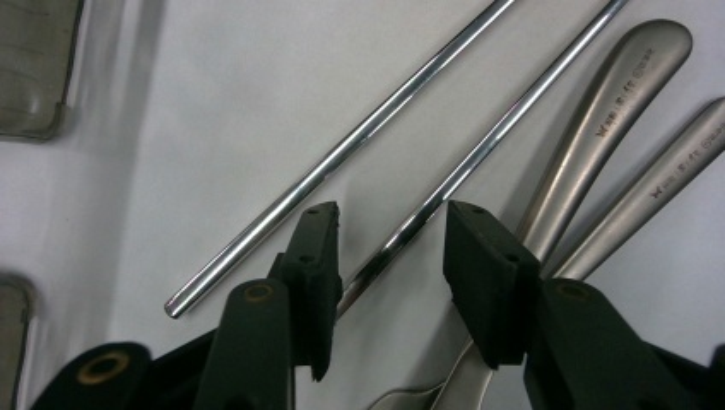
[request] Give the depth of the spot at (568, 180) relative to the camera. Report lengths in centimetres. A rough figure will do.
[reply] It's roughly 11 centimeters from the lens.
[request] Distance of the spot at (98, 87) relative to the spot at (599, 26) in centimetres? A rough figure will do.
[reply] I get 16 centimeters.
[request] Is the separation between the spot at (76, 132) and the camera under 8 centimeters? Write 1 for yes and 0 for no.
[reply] 0
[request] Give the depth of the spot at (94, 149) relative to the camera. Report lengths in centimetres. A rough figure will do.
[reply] The spot at (94, 149) sits about 12 centimeters away.
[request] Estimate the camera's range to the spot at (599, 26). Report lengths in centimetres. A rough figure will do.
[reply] 11 centimeters from the camera.
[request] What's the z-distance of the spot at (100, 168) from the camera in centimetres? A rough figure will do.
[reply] Its depth is about 12 centimeters.
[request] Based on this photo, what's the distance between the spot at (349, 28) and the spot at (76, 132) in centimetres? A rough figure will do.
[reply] roughly 10 centimeters
